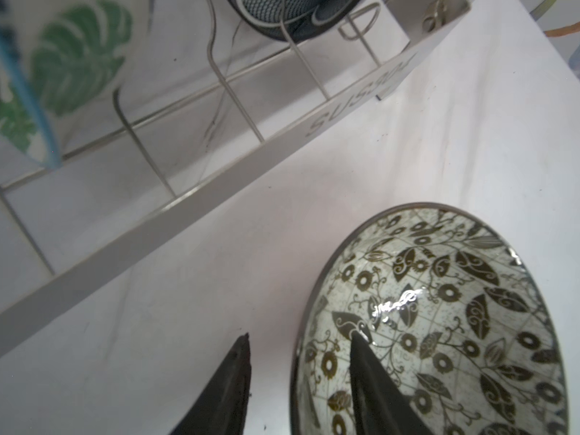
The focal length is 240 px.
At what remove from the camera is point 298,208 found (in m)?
0.141

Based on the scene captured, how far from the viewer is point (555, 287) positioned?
0.186 metres

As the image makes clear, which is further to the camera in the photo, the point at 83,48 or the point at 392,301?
the point at 392,301

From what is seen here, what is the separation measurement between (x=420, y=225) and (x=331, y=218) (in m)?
0.052

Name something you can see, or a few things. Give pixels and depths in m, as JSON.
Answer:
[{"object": "black-and-white floral ceramic bowl", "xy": [446, 319], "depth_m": 0.129}]

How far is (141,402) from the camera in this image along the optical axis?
0.359ft

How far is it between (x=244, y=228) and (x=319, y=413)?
0.085 metres

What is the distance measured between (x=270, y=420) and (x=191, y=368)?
44 mm

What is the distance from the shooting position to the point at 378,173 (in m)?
0.161

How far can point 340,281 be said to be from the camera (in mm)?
120

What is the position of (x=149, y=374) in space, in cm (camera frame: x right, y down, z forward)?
(-6.1, 6.4, 11.2)

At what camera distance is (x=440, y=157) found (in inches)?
7.03

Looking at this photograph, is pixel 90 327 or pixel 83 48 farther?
pixel 90 327

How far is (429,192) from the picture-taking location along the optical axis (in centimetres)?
16.9

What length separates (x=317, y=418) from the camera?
0.326 feet

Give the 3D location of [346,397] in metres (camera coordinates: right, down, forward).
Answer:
(0.027, 0.079, 0.115)

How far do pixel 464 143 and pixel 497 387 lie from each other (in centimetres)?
15.7

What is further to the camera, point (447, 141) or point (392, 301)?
point (447, 141)
